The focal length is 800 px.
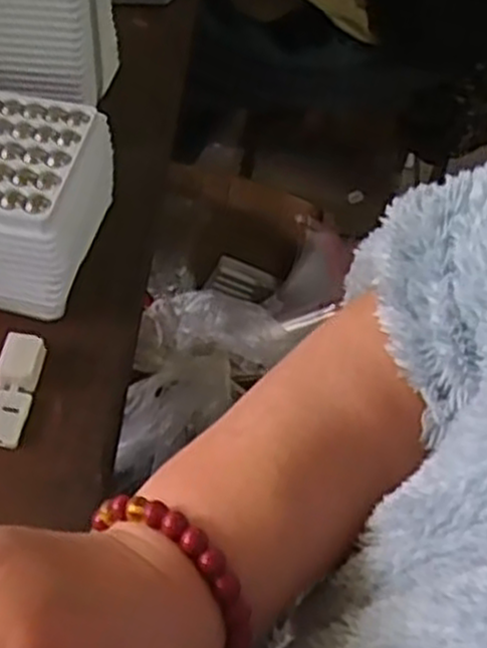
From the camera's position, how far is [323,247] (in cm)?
100.8

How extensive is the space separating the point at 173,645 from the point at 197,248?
0.996 metres

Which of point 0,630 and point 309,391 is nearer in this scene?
point 0,630

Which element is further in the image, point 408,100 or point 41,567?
point 408,100

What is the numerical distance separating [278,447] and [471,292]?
8.5 cm

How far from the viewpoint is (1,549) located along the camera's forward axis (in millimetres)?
198

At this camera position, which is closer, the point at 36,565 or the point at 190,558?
the point at 36,565

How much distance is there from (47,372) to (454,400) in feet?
0.647

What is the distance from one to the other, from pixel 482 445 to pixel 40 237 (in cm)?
22.2

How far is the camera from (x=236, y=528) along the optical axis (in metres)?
0.243

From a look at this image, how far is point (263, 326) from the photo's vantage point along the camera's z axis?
2.952ft

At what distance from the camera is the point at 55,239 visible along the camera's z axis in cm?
36.2

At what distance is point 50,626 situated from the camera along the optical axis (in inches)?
7.22

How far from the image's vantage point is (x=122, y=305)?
416 millimetres

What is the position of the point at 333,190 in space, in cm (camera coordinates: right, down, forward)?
(17.9, -26.8, 159.2)

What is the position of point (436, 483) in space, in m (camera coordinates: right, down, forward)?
(0.055, 0.046, 0.236)

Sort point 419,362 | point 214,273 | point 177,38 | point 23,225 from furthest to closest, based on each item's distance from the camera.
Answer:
point 214,273 → point 177,38 → point 23,225 → point 419,362

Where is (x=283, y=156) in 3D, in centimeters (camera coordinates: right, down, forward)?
(7.8, -32.9, 156.4)

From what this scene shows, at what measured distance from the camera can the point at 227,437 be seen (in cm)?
27.3

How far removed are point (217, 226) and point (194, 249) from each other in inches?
2.25

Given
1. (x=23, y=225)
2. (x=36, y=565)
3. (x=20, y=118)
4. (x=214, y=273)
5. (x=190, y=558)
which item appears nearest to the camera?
(x=36, y=565)

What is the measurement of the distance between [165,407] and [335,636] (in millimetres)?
545

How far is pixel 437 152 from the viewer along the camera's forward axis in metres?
1.140
